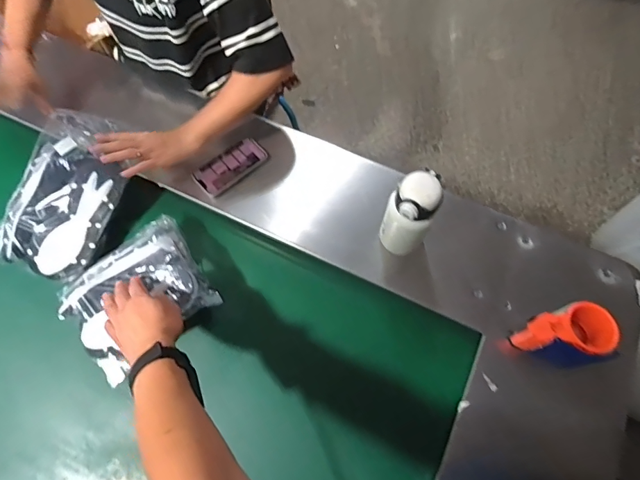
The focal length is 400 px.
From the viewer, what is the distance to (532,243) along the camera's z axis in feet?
2.584

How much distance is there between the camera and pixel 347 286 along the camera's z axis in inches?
28.71

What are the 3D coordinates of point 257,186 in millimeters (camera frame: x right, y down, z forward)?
(-132, -111, 845)

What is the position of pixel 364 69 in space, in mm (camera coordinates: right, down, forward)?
(209, -797, 1887)

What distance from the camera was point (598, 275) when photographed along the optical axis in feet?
2.540

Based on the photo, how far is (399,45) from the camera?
6.053ft

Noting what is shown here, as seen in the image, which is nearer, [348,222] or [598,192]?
[348,222]

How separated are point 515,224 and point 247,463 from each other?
0.660 meters

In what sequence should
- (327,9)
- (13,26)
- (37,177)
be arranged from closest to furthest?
1. (37,177)
2. (13,26)
3. (327,9)

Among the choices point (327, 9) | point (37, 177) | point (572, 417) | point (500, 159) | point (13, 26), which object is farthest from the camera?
point (327, 9)

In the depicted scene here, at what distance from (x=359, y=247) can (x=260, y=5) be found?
474 mm

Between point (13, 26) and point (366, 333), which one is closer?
point (366, 333)

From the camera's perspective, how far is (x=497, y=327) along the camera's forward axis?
717 mm

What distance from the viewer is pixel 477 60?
1875 mm

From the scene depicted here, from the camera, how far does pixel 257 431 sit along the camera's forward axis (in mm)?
689

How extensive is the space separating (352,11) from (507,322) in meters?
1.794

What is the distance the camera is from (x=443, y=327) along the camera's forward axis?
715mm

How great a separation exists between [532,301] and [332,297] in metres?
0.370

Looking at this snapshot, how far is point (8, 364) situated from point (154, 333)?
0.440 meters

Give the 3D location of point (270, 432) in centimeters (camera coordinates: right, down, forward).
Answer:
(-8.5, 32.8, 68.7)

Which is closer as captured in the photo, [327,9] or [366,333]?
[366,333]

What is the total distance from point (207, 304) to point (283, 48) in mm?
465

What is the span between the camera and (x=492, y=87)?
186.9cm
